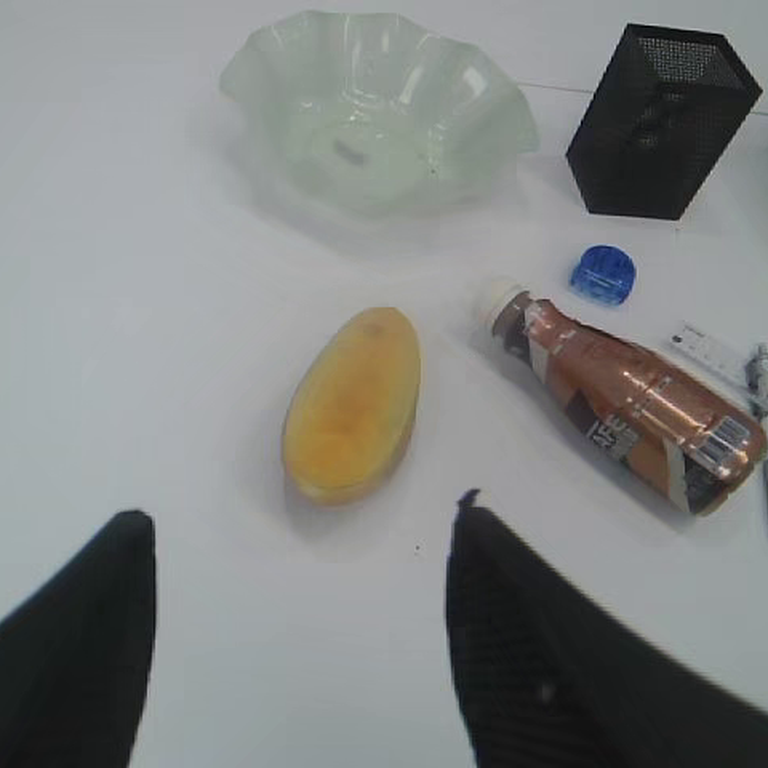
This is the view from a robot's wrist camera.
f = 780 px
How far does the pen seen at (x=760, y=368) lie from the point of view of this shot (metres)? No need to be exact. 0.49 m
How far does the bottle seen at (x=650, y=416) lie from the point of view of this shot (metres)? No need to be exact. 0.40 m
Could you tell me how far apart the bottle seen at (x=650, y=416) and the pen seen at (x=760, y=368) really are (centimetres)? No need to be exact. 14 cm
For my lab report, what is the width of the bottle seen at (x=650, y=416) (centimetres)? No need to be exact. 5 cm
